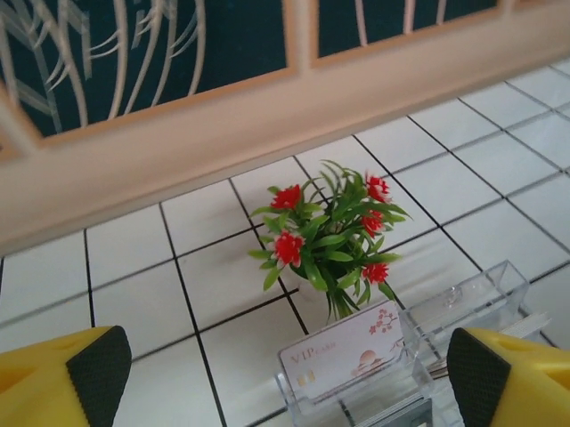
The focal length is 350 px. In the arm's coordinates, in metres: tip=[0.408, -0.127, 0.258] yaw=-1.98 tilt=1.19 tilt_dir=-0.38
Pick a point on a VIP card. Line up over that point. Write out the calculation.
VIP card: pixel (343, 359)
Going straight down, the gripper lands: below the image
Offset right in the image ≈ 0.029 m
Offset up in the image ≈ 0.049 m
Image right, in the arm's axes = (cos(yaw), sin(yaw)) = (cos(-1.98), sin(-1.98)) = (-0.398, -0.917)
Image up, in the arm's axes = (-sin(yaw), cos(yaw)) = (0.917, -0.398)
Move = offset right × image right + offset up × image up = 0.029 × (-0.398, -0.917) + 0.049 × (0.917, -0.398) = (0.033, -0.046) m
Goal = tip + move = (0.408, -0.127) + (0.033, -0.046) = (0.441, -0.173) m
Length of the move = √(0.033² + (-0.046)²) = 0.057 m
Lined up to begin with (within 0.02 m)? 0.057 ≥ 0.02, so no
